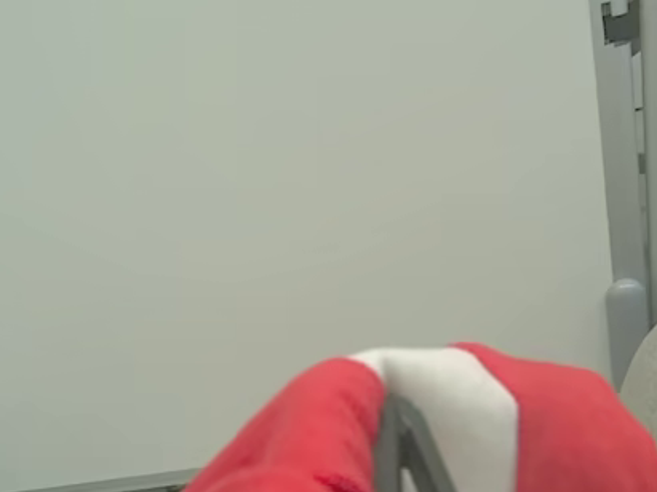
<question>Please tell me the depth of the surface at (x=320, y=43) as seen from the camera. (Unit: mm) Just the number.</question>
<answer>766</answer>
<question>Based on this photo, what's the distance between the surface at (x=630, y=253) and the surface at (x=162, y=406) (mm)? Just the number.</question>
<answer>553</answer>
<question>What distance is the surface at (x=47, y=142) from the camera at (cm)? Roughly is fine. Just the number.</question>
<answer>83</answer>
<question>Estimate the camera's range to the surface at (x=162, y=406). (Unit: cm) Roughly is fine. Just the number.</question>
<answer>92</answer>
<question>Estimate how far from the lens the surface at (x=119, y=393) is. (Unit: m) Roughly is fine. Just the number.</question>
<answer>0.92</answer>
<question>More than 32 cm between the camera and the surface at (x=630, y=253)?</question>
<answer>yes</answer>
